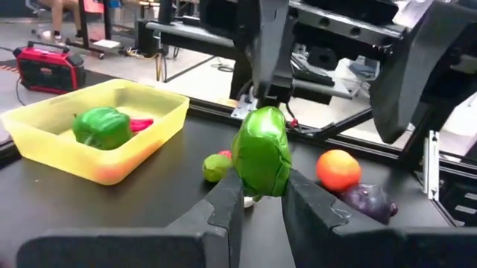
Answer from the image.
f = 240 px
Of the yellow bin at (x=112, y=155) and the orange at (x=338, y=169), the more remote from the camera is the orange.
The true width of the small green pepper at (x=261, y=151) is 2 centimeters.
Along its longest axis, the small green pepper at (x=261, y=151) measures 3 centimeters.
